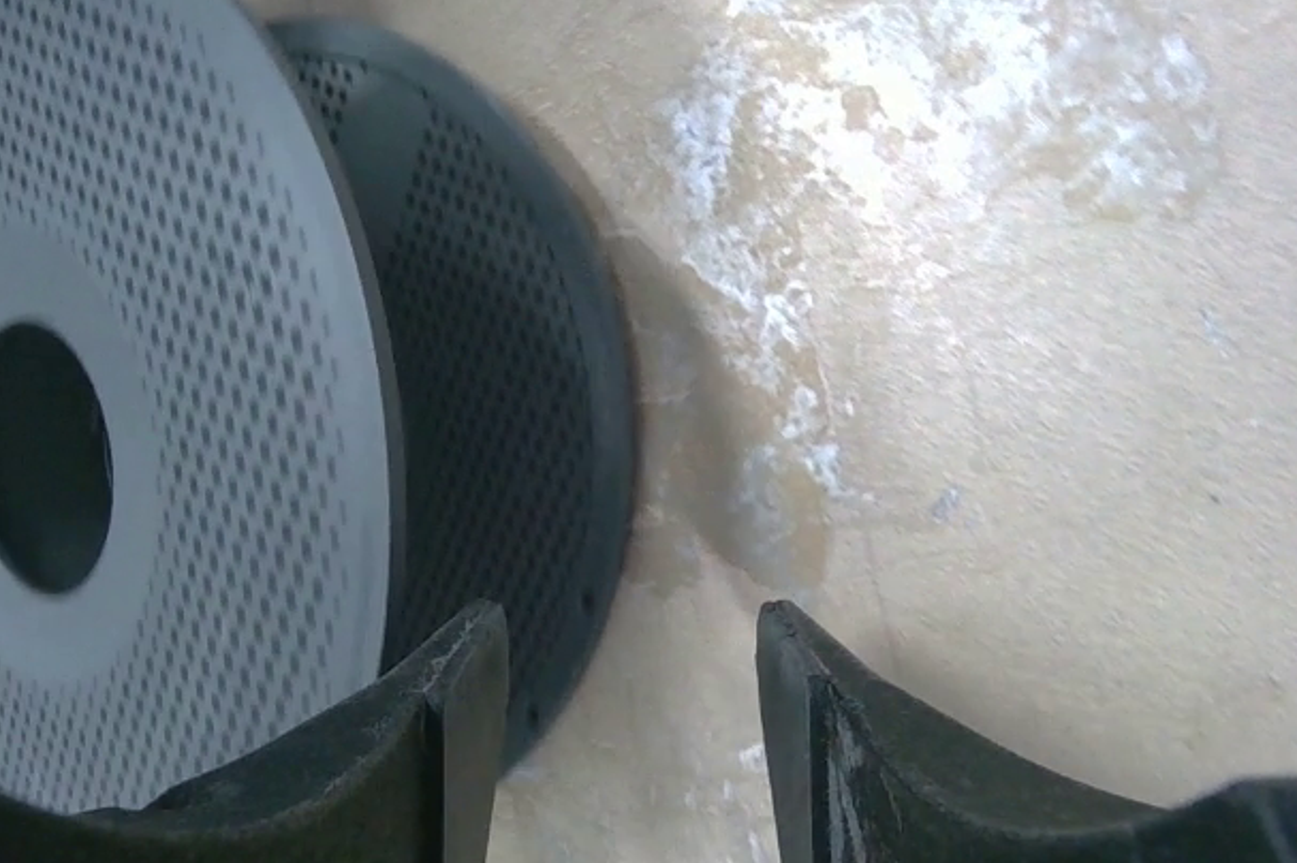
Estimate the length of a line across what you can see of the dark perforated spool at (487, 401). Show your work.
True size ≈ 15.1 cm
Edge pixels: (425, 52), (545, 725)
Size in the image = √((545 − 425)² + (725 − 52)²) = 684 px
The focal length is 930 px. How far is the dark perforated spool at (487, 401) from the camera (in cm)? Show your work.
Distance from the camera = focal length × true size ÷ size in the image = 930 × 15.1 ÷ 684 = 20.5 cm
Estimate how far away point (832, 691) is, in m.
0.102
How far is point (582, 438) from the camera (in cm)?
18.7
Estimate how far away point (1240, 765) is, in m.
0.129
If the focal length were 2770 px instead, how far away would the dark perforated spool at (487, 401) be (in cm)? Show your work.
Distance from the camera = focal length × true size ÷ size in the image = 2770 × 15.1 ÷ 684 = 61.2 cm
